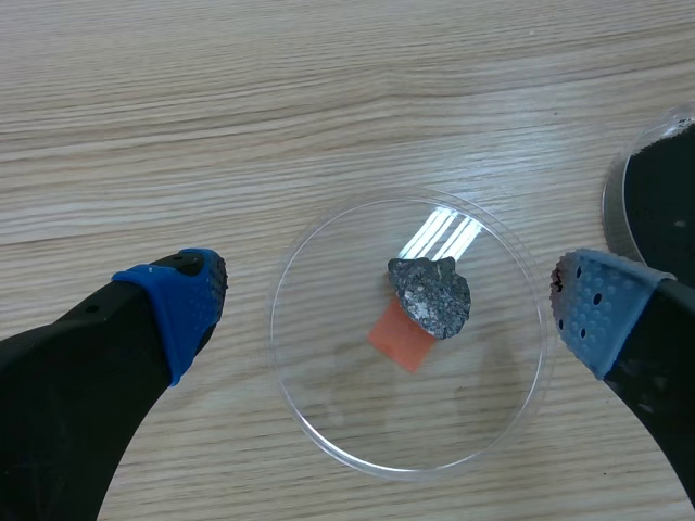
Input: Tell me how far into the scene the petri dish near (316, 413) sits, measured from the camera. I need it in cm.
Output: 13.8
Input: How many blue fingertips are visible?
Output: Two.
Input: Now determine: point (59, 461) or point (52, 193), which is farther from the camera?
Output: point (52, 193)
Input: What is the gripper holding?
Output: The gripper isn't holding anything; its fingers are open.
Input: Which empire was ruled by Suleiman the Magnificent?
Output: The Ottoman Empire.
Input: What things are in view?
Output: A clear round dish, a dark grey rock, an orange square, a black-filled clear container at the right edge, and two black gripper fingers with blue tips, over a wood-grain surface.
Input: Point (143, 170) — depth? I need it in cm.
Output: 15.9
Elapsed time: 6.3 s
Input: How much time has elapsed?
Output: 6.3 s
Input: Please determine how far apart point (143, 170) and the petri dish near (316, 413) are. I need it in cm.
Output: 10.9
